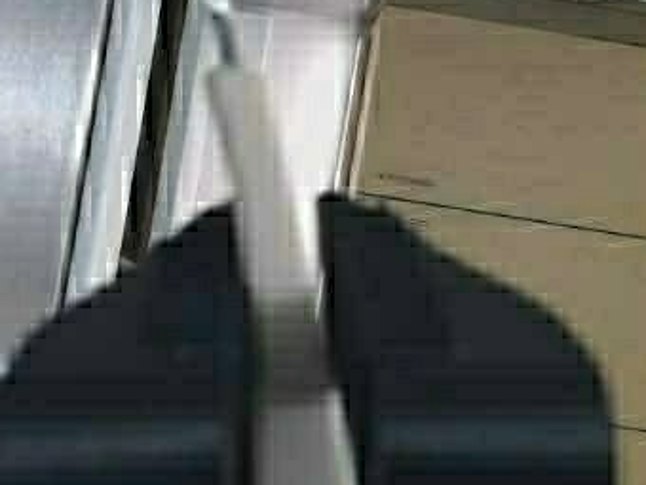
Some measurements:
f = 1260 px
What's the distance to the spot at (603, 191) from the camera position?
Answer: Roughly 83 inches
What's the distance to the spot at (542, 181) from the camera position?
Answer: Roughly 83 inches
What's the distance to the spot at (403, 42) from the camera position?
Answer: Roughly 83 inches
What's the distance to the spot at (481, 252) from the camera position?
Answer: Roughly 84 inches
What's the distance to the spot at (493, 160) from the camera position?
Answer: Roughly 83 inches
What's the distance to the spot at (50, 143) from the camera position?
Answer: Roughly 28 inches
